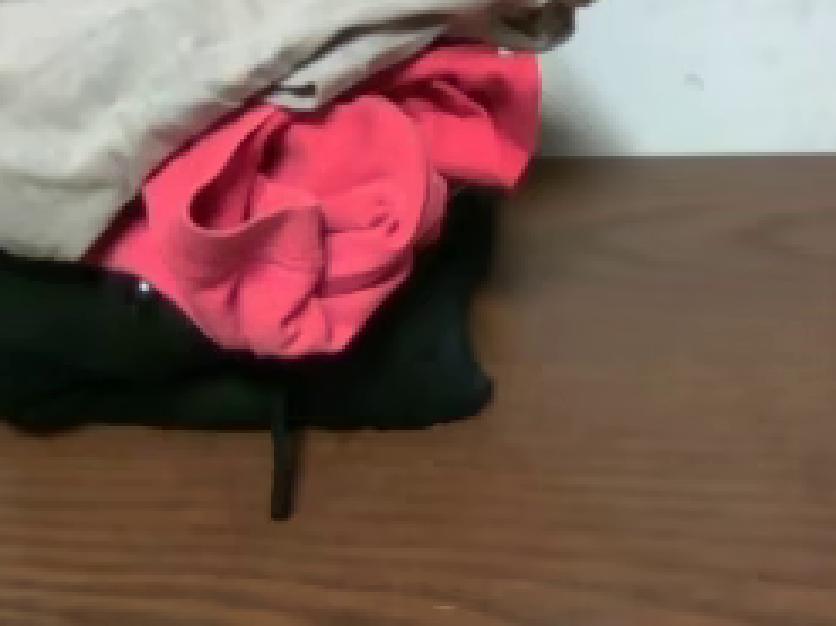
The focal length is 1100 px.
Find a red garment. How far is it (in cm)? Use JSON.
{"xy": [282, 225], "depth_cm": 34.3}
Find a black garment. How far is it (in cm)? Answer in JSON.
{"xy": [42, 343], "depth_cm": 38.2}
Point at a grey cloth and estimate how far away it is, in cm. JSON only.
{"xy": [49, 38], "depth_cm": 35.3}
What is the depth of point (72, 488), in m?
0.39
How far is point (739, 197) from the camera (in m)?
0.57
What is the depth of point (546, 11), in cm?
42.0
